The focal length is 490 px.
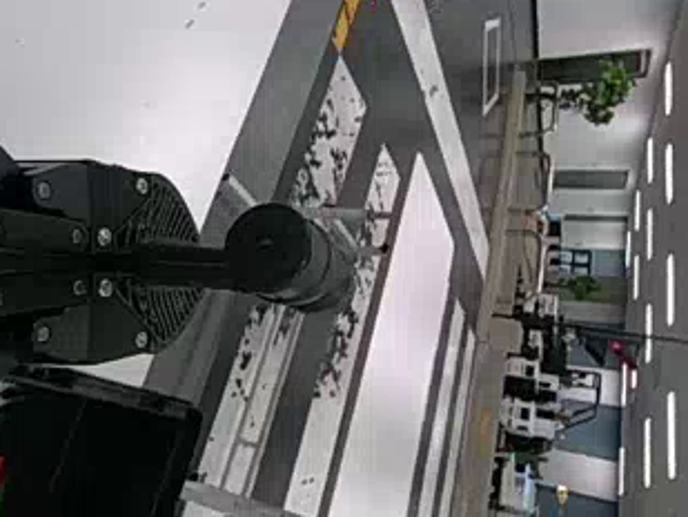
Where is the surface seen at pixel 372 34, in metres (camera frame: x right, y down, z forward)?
(0.172, -1.317, 2.831)

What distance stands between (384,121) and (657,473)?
7.693 m

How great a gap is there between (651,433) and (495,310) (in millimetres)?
4126

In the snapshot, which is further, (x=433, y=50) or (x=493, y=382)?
(x=493, y=382)

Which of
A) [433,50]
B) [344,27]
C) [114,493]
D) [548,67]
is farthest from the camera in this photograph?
[548,67]

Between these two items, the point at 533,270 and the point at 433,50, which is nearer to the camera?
the point at 433,50

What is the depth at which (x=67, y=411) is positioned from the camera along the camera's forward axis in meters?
0.461

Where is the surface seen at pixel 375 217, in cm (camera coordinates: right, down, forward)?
(10.7, -14.1, 164.7)

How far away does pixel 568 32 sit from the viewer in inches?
342.89

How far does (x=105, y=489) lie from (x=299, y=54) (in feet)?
6.622

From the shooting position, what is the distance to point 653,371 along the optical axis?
829.3cm

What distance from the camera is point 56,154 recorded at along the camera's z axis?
45.8 cm

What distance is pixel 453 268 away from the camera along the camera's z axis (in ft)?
16.327

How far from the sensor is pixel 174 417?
1.391 feet

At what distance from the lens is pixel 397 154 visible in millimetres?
3314

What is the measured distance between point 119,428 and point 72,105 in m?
0.313

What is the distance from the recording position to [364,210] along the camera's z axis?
5.383 ft

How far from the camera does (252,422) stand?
2.008 m

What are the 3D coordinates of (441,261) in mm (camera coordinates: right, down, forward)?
(353, 12, 1733)

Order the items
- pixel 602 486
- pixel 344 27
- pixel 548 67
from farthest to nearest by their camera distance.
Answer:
pixel 602 486 > pixel 548 67 > pixel 344 27

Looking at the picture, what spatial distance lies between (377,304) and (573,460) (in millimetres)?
12019

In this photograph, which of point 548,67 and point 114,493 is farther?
point 548,67

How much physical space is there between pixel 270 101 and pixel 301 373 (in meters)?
1.263
